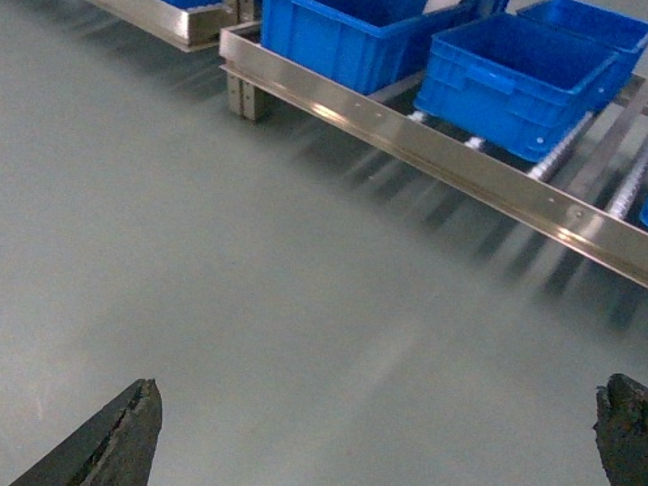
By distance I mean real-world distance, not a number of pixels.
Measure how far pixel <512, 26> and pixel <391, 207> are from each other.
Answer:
~22.0 inches.
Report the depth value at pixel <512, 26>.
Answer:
~55.2 inches.
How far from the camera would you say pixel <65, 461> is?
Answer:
~3.0 inches.
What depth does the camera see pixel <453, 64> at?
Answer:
~44.1 inches.
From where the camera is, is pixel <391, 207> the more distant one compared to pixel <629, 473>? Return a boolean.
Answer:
True
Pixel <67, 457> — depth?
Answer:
~3.1 inches.
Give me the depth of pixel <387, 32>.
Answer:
~43.9 inches.
